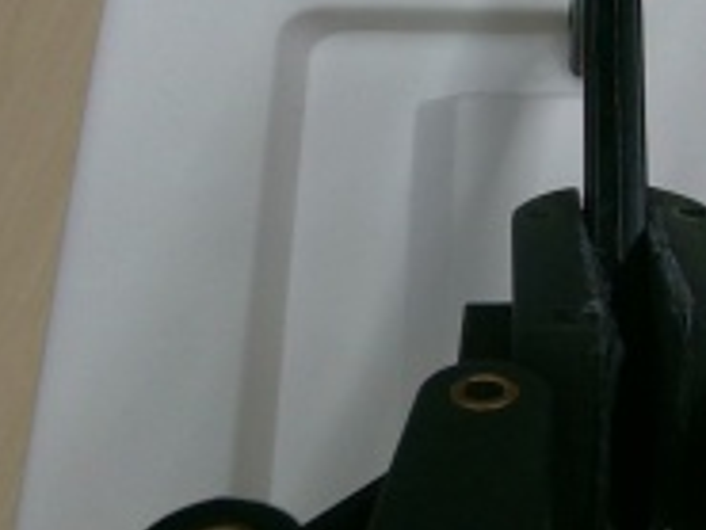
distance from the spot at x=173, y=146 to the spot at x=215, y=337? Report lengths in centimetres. That's roughly 4.0 centimetres.
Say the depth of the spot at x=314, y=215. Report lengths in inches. Around 6.2 inches.
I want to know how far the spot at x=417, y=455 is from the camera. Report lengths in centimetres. I'd estimate 6.6 centimetres.
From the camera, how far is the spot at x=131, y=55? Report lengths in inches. It's roughly 6.7 inches from the lens.
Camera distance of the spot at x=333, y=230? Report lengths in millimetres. It's 155 millimetres away.
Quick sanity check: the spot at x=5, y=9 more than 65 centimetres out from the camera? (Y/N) N
